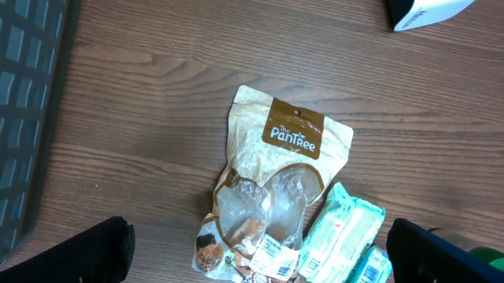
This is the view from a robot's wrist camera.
side shift to align with the tan Pantree snack bag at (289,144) (cm; count right as positive) = +4.1
tool-frame move to the white barcode scanner (cm; use signs: + is right and up and forward) = +18.4, +7.8, +25.2
tool tip to the teal packet at (343,230) along axis (cm) = 15.5
the teal packet at (343,230) side relative to gripper (left/right) = right
approach-axis distance from the fingertips to the tan Pantree snack bag (cm) = 18.5
